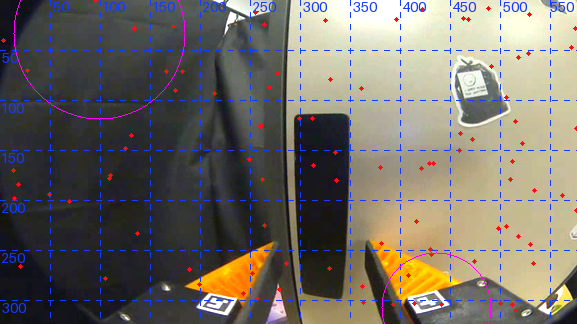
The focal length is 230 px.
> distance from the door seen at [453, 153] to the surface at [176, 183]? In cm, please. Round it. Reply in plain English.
Around 87 centimeters, point to point.
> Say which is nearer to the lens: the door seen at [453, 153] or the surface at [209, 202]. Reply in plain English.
That's the door seen at [453, 153].
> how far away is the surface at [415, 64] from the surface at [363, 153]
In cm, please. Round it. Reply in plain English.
Straight line: 8 centimeters.
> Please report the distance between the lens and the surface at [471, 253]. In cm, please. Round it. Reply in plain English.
About 11 centimeters from the camera.
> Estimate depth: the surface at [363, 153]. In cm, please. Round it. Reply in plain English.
About 14 centimeters from the camera.
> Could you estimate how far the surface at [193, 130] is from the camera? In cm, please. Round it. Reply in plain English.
Close to 89 centimeters.
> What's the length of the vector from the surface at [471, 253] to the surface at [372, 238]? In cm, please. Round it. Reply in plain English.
The distance is about 8 centimeters.
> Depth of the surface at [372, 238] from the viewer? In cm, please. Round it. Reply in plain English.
14 centimeters from the camera.
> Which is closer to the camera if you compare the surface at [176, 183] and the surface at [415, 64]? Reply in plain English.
The nearer one is the surface at [415, 64].
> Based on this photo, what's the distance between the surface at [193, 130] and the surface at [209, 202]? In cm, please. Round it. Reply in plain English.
35 centimeters or so.
